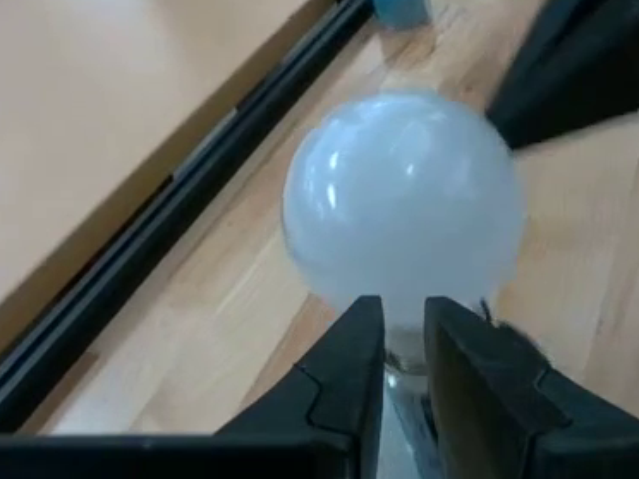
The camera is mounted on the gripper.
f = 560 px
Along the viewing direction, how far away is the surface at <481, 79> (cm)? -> Close to 38.3cm.
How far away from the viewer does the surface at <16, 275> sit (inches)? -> About 14.2in.
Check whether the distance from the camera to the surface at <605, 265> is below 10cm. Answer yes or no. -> no
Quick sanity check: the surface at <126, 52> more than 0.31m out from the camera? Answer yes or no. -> yes
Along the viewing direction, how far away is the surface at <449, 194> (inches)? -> 4.8in, roughly.
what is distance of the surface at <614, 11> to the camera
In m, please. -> 0.116m, roughly.
